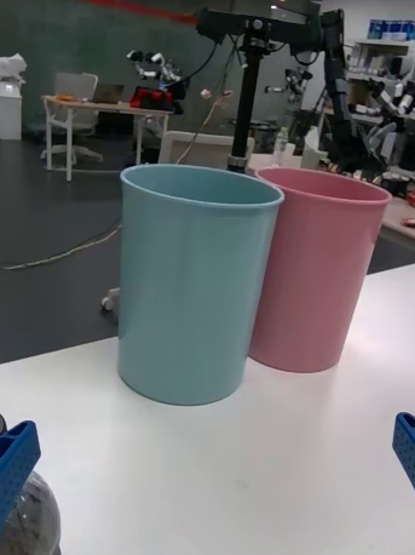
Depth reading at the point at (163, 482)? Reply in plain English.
The camera's distance to the point at (163, 482) comes out to 0.40 m.

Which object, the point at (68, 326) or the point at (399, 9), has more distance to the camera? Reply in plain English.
Seen from the camera, of the point at (68, 326) and the point at (399, 9) the further one is the point at (399, 9).

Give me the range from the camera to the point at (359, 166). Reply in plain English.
In this image, the depth of the point at (359, 166) is roughly 1.06 m.

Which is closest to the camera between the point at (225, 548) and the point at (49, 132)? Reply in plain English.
Between the point at (225, 548) and the point at (49, 132), the one more in the foreground is the point at (225, 548).

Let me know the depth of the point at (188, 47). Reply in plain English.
The range from the camera to the point at (188, 47) is 7.20 m.

